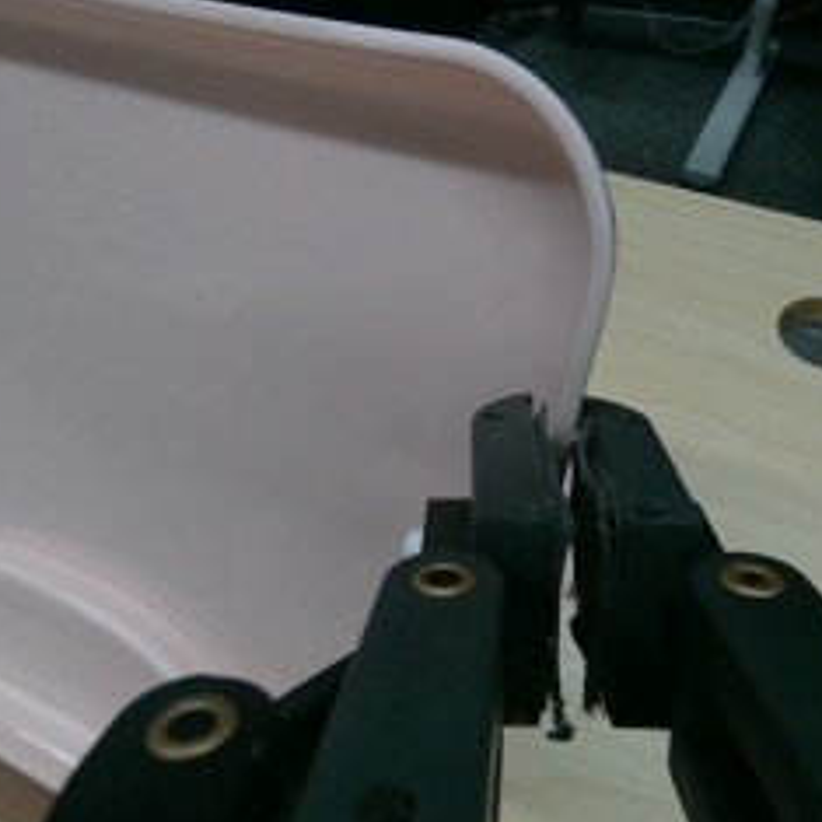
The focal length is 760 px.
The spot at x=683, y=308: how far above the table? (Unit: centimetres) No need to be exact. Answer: Its height is 0 cm.
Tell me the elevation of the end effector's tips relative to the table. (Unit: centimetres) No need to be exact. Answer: The drop is 21 cm.
